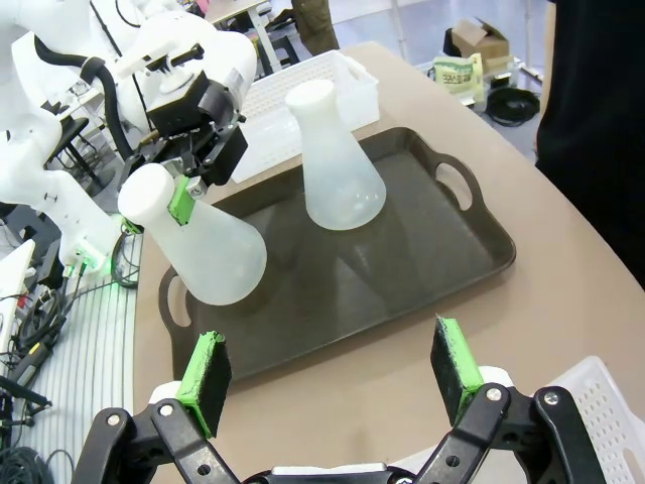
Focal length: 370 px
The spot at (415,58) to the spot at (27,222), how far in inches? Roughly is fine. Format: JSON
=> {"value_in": 133}
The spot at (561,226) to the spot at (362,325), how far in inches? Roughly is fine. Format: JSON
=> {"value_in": 10}
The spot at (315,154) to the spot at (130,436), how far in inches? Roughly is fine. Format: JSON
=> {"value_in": 13}
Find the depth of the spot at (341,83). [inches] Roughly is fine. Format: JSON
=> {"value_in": 27}
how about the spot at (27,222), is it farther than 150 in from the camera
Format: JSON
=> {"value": false}
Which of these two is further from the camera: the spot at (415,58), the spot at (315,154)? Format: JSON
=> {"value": "spot at (415,58)"}
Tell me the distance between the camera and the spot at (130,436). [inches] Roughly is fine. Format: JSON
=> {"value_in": 3}
